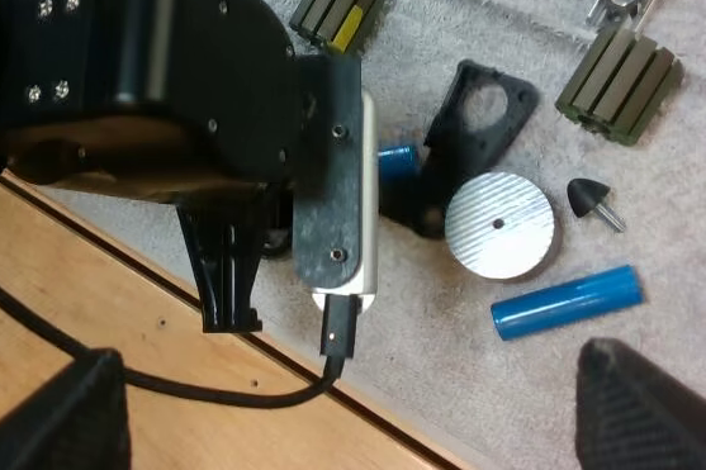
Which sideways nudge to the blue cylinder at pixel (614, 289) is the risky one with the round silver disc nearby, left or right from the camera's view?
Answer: left
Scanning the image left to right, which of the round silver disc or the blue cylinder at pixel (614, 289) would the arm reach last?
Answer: the blue cylinder
